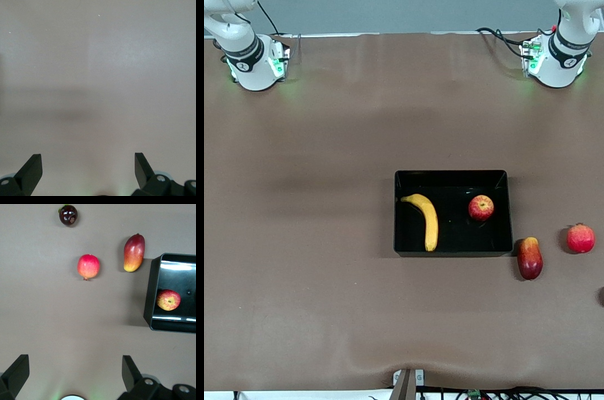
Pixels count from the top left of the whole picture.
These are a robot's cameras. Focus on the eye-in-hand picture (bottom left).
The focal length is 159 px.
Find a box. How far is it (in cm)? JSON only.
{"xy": [151, 304], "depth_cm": 51.2}
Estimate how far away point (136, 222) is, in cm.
54.0
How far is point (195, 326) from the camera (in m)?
0.553
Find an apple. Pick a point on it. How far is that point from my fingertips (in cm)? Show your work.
Where the fingertips would meet: at (75, 363), depth: about 16.4 cm
Apple: at (168, 299), depth: about 51.6 cm
Ahead = object depth - fingertip depth = 51.6 - 16.4 = 35.2 cm
Right of the fingertips: about 28.4 cm
Down from the fingertips: about -7.5 cm
Straight-line distance = sqrt(ahead^2 + right^2 + down^2) = sqrt(35.2^2 + 28.4^2 + (-7.5)^2) = 45.8 cm
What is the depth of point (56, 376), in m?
0.675
